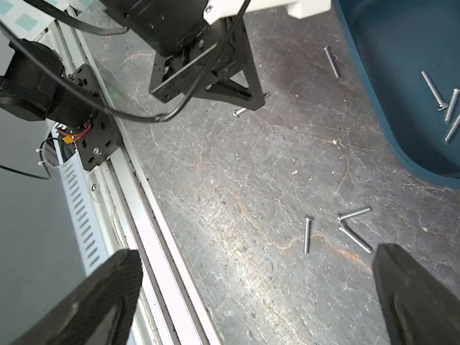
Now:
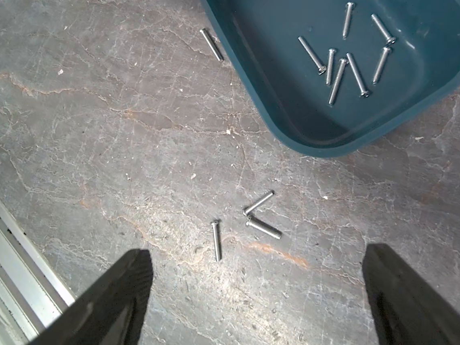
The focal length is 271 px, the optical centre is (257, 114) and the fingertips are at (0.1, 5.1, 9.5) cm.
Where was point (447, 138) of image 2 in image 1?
out of view
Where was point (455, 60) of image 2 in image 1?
out of view
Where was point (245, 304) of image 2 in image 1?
[324, 302]
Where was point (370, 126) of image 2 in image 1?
out of view
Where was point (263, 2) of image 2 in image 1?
[390, 33]
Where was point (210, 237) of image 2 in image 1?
[301, 230]
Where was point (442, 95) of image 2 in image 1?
out of view
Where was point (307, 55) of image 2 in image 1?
[428, 90]
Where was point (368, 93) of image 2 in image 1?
out of view
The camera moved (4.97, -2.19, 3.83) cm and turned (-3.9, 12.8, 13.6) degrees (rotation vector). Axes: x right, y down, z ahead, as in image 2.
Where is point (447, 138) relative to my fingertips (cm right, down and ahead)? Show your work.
In image 1: out of view, so can't triangulate
Depth by eye ≈ 23.7 cm
Right of the camera = (x - centre x) · depth / focal length = (447 - 257) · 23.7 / 271 = 16.6 cm
Down from the camera = (y - centre y) · depth / focal length = (138 - 114) · 23.7 / 271 = 2.1 cm
From the fingertips = (right, down, depth) - fingertips = (16.6, 2.1, 23.7) - (0.1, 5.1, 9.5) = (16.5, -3.0, 14.2) cm
Would the fingertips close on that exact spot? no
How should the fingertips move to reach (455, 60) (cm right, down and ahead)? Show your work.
In image 1: out of view, so can't triangulate
Depth by eye ≈ 20.1 cm
Right of the camera ≈ 14.7 cm
Down from the camera ≈ -3.8 cm
From the fingertips = (right, down, depth) - fingertips = (14.7, -3.8, 20.1) - (0.1, 5.1, 9.5) = (14.6, -8.9, 10.6) cm
Would the fingertips close on that exact spot? no
